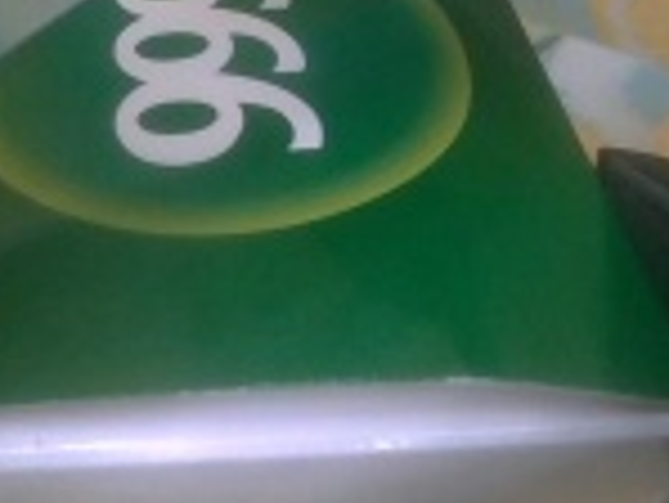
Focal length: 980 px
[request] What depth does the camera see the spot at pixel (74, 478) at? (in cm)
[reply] 6.7
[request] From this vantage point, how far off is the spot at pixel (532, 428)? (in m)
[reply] 0.073
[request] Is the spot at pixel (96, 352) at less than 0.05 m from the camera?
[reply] No
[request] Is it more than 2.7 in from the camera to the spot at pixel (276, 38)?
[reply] Yes
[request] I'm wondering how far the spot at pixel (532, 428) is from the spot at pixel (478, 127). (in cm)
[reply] 2.7
